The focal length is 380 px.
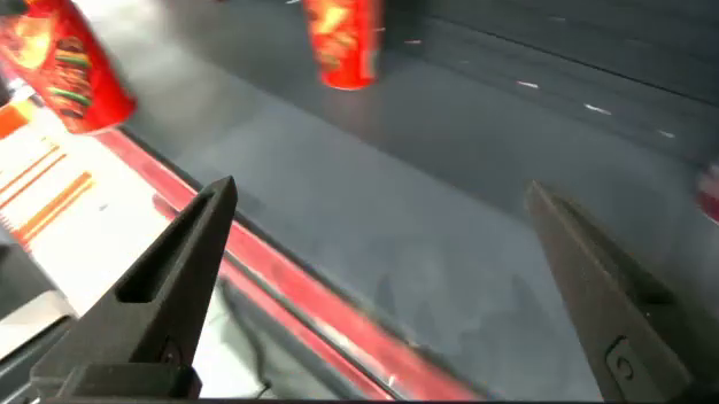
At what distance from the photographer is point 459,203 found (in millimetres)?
345

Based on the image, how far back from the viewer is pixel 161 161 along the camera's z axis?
39.4 cm

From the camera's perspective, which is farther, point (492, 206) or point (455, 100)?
point (455, 100)

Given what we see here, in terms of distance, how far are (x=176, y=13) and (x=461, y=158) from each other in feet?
1.569

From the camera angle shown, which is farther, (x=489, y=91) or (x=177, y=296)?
(x=489, y=91)

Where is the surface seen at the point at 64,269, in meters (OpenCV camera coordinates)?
(-0.412, 0.094, 0.517)

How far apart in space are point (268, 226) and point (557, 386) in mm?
261

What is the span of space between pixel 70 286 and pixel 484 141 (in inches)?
21.64

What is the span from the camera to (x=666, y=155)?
356 mm

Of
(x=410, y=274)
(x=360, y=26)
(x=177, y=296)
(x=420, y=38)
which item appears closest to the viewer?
(x=177, y=296)

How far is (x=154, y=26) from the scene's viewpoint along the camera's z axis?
0.533m

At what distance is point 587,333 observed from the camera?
9.1 cm

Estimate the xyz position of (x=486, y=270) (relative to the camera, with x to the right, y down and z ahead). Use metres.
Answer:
(0.104, 0.056, 0.308)

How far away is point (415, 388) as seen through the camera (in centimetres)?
28.9

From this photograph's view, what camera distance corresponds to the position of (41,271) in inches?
18.69

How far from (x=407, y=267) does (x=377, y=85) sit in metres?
0.226

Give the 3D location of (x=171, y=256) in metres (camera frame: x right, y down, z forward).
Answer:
(-0.046, 0.013, 0.091)

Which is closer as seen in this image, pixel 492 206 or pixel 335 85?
pixel 492 206

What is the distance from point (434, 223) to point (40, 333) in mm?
450

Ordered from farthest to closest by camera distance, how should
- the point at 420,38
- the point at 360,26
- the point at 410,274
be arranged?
the point at 420,38 > the point at 360,26 > the point at 410,274

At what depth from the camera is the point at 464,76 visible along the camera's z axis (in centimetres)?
43.3

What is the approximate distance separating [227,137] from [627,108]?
422 mm

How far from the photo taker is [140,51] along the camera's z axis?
50.1 cm
